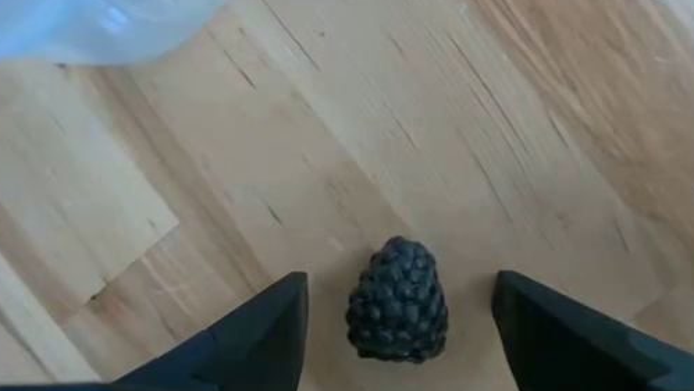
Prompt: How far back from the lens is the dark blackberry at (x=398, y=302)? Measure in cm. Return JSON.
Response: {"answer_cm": 9.3}

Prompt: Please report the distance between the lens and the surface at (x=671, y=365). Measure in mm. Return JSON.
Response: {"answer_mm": 60}

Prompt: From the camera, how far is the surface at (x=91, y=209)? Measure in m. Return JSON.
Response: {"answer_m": 0.123}

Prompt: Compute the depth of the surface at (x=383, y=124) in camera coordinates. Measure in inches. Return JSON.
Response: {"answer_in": 4.5}

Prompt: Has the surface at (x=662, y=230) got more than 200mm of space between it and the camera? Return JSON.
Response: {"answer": false}

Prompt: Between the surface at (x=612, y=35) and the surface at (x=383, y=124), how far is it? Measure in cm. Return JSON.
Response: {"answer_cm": 6.0}

